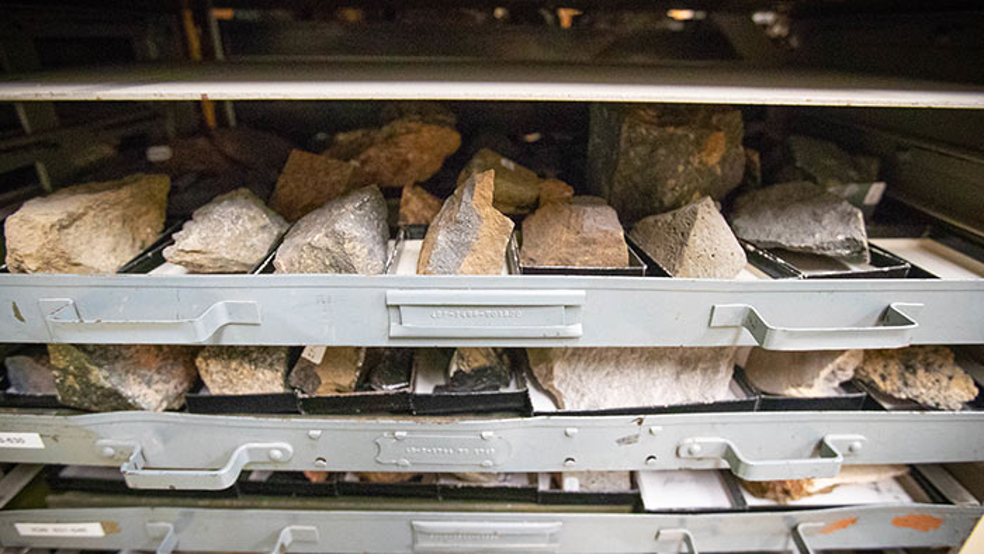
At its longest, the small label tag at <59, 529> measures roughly 7.5 cm.
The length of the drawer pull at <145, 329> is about 13.2 cm.
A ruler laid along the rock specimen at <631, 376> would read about 15.2 cm.
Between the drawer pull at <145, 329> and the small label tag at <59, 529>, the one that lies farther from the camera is the small label tag.
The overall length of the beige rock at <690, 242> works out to 8.2 cm.
